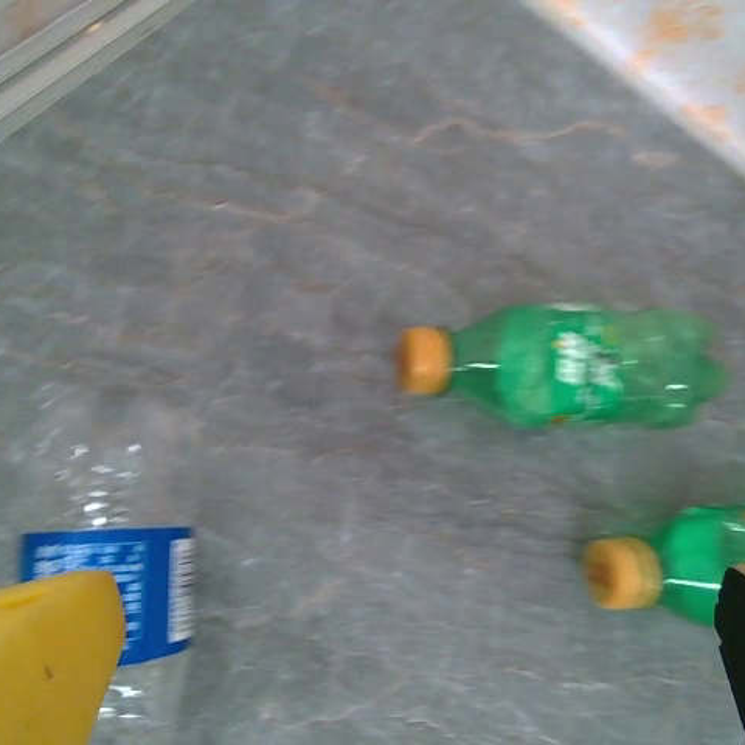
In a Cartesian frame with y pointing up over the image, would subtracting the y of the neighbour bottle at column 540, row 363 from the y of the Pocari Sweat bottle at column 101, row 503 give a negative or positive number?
negative
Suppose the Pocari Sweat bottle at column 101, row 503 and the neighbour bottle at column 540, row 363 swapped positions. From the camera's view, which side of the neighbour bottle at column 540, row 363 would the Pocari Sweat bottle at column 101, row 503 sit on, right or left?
right
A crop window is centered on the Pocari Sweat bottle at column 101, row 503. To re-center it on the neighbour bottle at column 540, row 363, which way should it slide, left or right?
right
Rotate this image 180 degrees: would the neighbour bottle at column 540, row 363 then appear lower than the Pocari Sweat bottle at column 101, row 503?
yes
